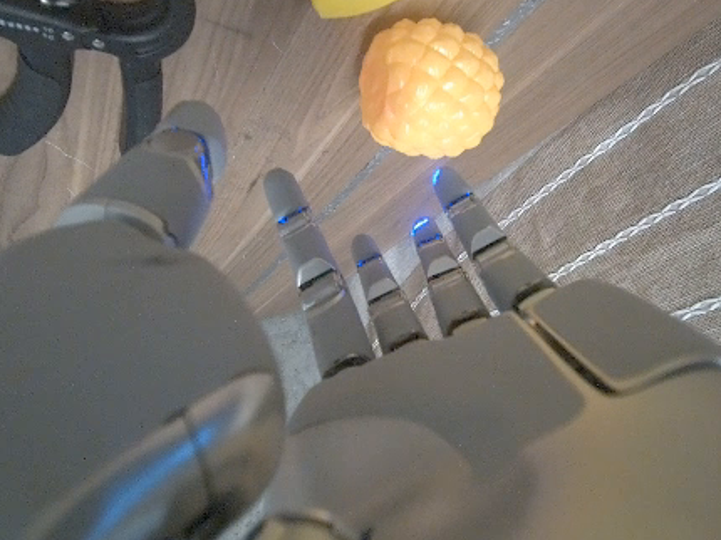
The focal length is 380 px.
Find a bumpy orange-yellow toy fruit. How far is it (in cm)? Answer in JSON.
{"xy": [433, 79], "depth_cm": 22.8}
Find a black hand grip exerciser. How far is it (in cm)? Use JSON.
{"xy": [34, 7], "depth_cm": 15.7}
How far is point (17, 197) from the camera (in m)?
0.28
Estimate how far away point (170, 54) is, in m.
0.20
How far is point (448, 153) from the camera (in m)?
0.27
